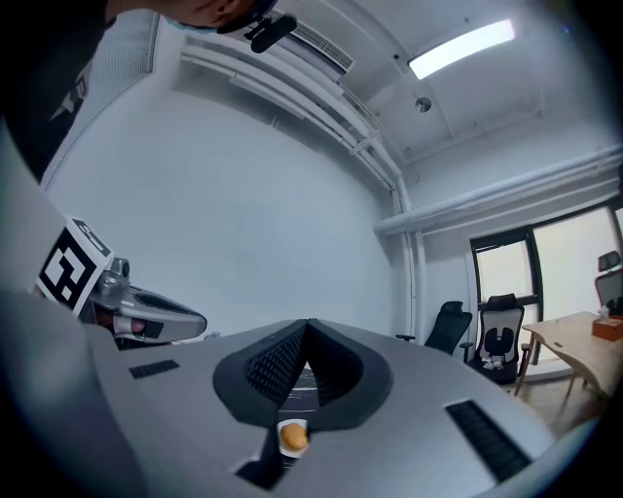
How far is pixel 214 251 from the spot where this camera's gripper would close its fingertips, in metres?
0.915

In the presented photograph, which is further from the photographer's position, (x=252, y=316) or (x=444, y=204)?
(x=444, y=204)

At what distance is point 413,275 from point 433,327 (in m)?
0.748

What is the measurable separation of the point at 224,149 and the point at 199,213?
57.8cm

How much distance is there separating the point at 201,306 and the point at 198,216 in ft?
1.806

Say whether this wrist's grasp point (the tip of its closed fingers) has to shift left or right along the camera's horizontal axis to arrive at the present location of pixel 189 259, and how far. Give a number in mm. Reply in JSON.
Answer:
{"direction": "left", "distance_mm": 704}

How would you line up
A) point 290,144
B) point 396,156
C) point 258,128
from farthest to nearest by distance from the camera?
point 396,156 → point 290,144 → point 258,128

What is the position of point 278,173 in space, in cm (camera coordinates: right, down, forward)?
(-28.4, -65.2, 120.1)

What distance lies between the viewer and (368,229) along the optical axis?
1896mm

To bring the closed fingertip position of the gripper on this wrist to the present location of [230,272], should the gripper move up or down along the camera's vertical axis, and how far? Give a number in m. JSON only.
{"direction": "down", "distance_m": 0.106}

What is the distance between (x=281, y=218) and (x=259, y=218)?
0.606ft

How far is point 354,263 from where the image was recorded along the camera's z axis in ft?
5.182

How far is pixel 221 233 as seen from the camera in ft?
2.796

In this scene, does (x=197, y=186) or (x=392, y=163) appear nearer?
(x=197, y=186)

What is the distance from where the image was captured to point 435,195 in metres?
1.610

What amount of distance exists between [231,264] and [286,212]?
1.937 feet

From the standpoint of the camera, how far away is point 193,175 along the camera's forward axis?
779 mm

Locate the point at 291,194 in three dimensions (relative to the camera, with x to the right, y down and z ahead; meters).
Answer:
(-0.172, -0.469, 1.241)

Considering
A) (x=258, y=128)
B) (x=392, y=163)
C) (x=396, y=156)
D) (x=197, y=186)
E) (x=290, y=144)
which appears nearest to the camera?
(x=197, y=186)

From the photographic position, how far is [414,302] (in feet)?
5.220

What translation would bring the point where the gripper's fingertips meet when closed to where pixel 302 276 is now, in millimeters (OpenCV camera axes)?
(-63, 181, 1044)

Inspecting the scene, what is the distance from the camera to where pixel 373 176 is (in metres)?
2.365

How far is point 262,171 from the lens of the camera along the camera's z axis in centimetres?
110.6

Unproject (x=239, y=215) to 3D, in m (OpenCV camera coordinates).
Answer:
(-0.490, -0.220, 0.942)

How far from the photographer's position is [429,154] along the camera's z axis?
170.3 centimetres

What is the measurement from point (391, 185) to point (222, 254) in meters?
2.406

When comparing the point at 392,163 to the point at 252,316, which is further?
the point at 392,163
